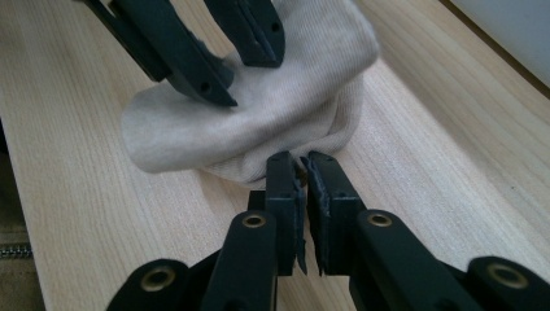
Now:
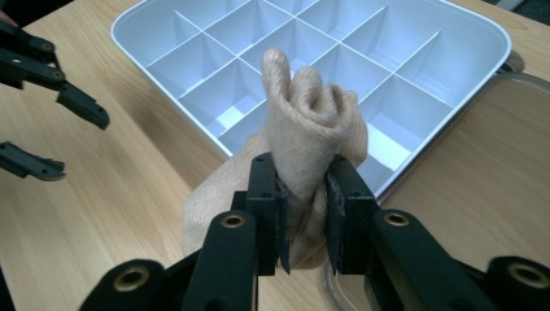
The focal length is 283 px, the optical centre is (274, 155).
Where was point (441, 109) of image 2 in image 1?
out of view
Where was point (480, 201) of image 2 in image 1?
out of view
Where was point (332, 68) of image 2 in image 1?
out of view
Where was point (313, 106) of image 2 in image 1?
moved
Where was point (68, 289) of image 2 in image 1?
[93, 123]
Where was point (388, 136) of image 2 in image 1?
out of view
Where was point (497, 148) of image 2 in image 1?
out of view
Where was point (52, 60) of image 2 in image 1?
moved
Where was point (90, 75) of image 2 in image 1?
out of view
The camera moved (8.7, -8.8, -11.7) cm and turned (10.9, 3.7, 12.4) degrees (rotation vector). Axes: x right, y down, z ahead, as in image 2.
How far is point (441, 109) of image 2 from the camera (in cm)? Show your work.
Same point in image 1: out of view, so can't triangulate
Estimated depth ≈ 23.3 cm
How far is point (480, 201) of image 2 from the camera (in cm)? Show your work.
Same point in image 1: out of view, so can't triangulate
Estimated depth ≈ 24.0 cm
